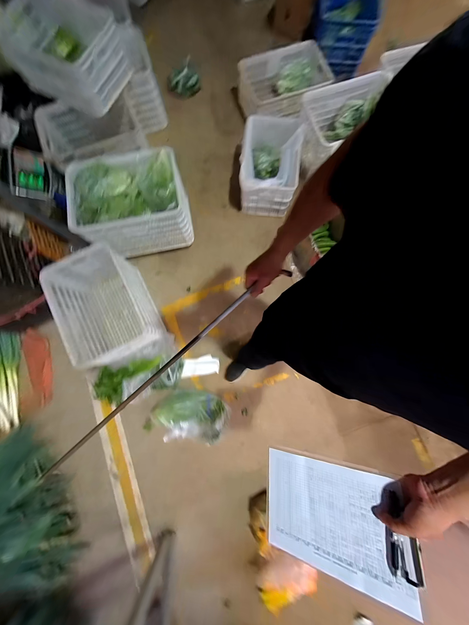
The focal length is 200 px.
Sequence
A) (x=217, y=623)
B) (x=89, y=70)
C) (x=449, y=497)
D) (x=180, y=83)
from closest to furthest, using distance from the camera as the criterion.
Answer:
1. (x=449, y=497)
2. (x=217, y=623)
3. (x=89, y=70)
4. (x=180, y=83)

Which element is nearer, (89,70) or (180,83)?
(89,70)

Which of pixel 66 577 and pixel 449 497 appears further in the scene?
pixel 66 577

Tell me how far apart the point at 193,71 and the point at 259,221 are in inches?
42.71

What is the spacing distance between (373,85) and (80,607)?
3.550m

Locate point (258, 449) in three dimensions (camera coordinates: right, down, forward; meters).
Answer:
(0.146, 0.814, 1.211)

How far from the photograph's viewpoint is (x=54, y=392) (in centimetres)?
129.7

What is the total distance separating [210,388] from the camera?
1.269m

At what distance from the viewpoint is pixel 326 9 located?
1.540 meters

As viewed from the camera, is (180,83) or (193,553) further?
(180,83)

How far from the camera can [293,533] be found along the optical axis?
48.8 cm

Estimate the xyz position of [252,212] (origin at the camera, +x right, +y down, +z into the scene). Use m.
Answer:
(0.128, -0.699, 1.429)

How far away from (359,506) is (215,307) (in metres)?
1.123

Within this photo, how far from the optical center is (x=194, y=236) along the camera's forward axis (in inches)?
54.56

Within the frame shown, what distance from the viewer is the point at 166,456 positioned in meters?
1.301

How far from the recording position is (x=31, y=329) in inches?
52.18

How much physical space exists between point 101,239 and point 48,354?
2.826ft

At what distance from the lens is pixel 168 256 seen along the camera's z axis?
1.405 m

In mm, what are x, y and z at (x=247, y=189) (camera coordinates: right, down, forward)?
(80, -746, 1235)

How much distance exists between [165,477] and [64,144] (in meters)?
2.250

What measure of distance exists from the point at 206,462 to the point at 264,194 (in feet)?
5.739

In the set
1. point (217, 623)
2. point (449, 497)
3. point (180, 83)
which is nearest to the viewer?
point (449, 497)

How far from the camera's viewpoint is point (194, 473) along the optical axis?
1.299 metres
